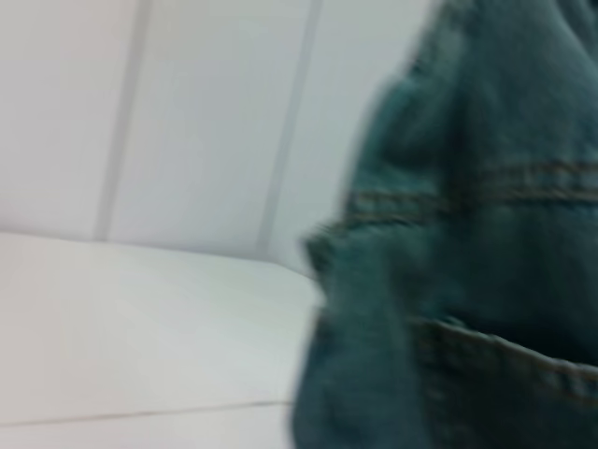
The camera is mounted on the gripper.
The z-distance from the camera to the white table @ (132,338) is 55.9 centimetres.
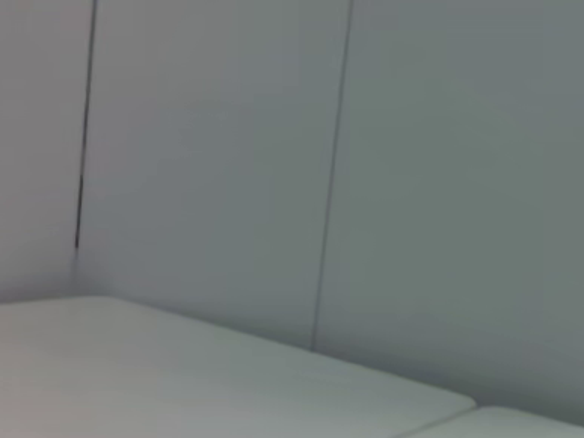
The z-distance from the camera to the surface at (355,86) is 105.6 centimetres.
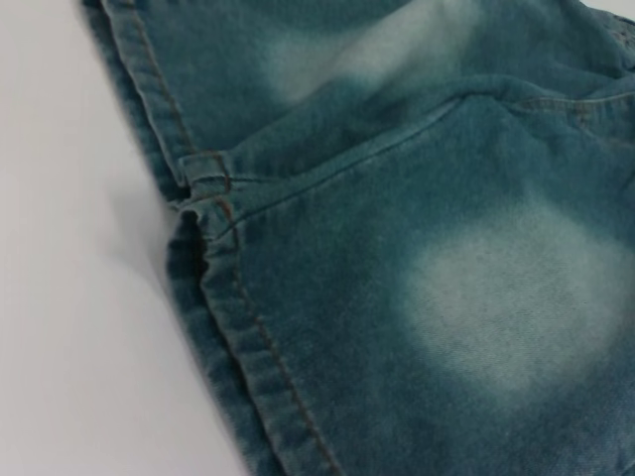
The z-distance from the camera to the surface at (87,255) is 23.2 centimetres.
